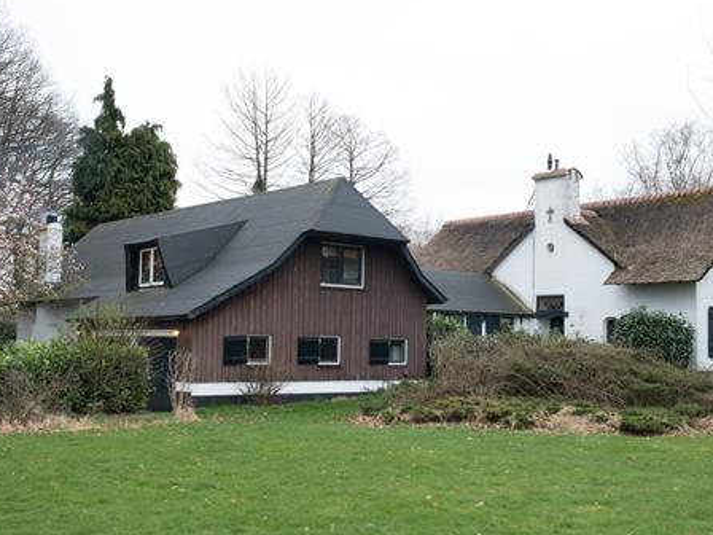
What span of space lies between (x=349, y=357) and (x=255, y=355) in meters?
2.87

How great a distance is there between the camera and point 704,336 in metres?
29.6

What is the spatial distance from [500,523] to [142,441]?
280 inches

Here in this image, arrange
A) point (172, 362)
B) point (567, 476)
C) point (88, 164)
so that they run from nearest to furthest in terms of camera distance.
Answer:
1. point (567, 476)
2. point (172, 362)
3. point (88, 164)

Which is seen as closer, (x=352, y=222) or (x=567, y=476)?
(x=567, y=476)

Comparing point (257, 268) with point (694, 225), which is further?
point (694, 225)

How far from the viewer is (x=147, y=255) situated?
25.7m

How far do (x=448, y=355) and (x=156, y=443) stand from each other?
27.2 ft

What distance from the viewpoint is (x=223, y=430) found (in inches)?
611

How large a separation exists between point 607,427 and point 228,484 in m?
8.62

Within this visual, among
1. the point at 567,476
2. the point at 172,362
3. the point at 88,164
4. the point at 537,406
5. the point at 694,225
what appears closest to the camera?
the point at 567,476

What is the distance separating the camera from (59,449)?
40.9ft

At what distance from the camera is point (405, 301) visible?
2577 cm

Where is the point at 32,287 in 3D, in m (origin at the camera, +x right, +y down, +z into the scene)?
(-10.27, 0.63, 29.29)

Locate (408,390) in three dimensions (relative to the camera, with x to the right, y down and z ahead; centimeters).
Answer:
(109, 260, 1948)

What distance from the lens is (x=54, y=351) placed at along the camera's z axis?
18.5m

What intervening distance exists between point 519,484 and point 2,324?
23.5 meters

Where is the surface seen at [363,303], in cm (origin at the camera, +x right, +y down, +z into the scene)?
(19, 96, 2478)

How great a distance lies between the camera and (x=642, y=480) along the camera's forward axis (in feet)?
34.1

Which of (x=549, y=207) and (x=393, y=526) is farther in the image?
(x=549, y=207)

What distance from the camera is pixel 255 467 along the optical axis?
11.0 meters

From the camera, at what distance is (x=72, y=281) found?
3014 cm

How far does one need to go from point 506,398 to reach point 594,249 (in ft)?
50.4
